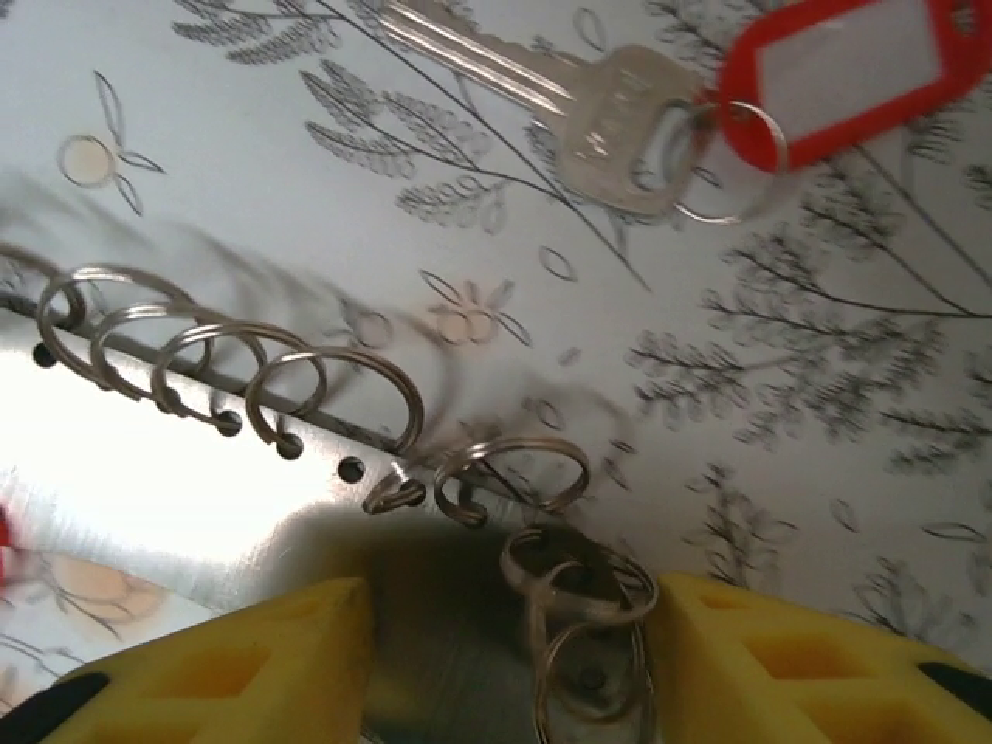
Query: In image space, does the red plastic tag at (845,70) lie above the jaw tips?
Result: Yes.
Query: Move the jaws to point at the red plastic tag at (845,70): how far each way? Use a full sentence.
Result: The alignment correction needed for the red plastic tag at (845,70) in the gripper frame is 2.0 inches right and 2.9 inches up.
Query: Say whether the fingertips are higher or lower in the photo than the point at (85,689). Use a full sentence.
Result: The fingertips are higher in the photo.
